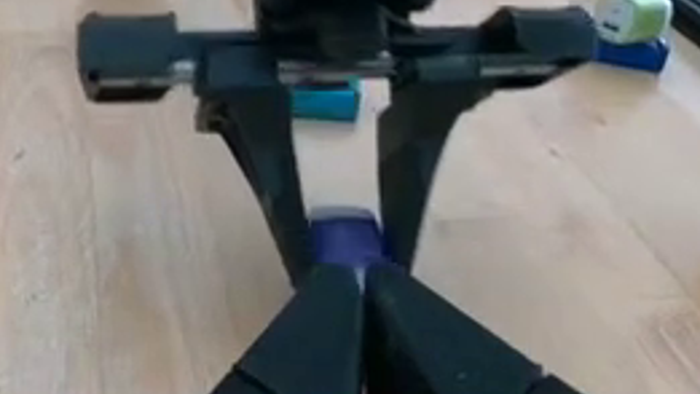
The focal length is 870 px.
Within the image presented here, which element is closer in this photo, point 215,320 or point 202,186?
point 215,320

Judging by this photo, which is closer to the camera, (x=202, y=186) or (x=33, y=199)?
(x=33, y=199)

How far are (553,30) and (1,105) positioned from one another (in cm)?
25.6

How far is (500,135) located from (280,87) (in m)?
0.195

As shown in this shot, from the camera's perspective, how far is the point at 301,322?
0.283 feet

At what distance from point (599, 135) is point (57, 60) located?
28.9 centimetres

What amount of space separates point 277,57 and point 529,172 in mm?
180

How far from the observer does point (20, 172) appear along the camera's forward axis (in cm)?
36.4

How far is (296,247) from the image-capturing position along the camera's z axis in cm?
30.2

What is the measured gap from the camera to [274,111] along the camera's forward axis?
288 mm

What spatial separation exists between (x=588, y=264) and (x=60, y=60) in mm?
281

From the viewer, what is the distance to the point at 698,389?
32.7 cm

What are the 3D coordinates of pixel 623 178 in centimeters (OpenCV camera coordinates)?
(13.2, -1.0, 43.8)

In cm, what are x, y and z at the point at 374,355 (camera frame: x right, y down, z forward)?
(0.2, 1.6, 9.1)

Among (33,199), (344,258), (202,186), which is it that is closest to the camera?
(344,258)

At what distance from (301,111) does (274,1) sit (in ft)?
0.477

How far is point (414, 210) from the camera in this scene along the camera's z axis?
312 mm

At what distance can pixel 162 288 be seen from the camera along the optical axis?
32.3 cm

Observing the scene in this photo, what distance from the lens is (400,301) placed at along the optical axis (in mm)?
93

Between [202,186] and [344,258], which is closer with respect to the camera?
[344,258]

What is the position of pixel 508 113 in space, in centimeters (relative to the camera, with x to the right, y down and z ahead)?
(8.4, -4.5, 47.4)

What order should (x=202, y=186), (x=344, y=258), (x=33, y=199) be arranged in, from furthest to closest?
(x=202, y=186)
(x=33, y=199)
(x=344, y=258)

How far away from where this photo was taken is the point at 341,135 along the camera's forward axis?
1.412ft
